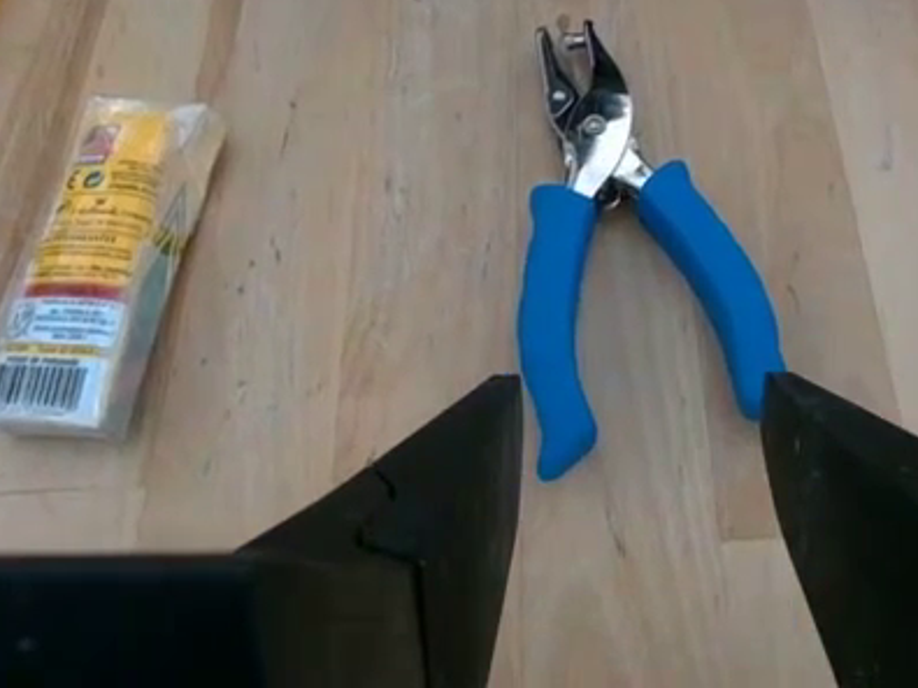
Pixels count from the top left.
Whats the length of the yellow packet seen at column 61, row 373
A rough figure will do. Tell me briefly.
In real life, the yellow packet seen at column 61, row 373 is about 0.09 m long.
